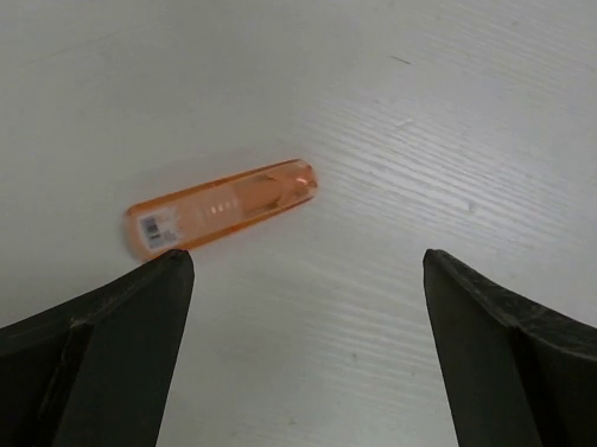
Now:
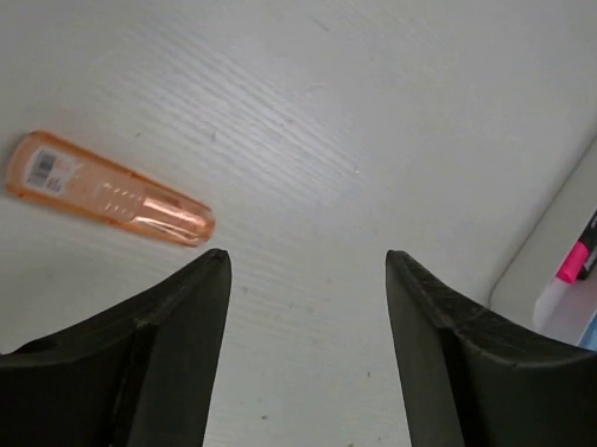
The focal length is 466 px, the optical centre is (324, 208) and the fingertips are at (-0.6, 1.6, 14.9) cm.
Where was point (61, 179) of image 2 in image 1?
[170, 229]
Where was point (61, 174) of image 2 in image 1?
[167, 225]
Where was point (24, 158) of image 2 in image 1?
[134, 231]
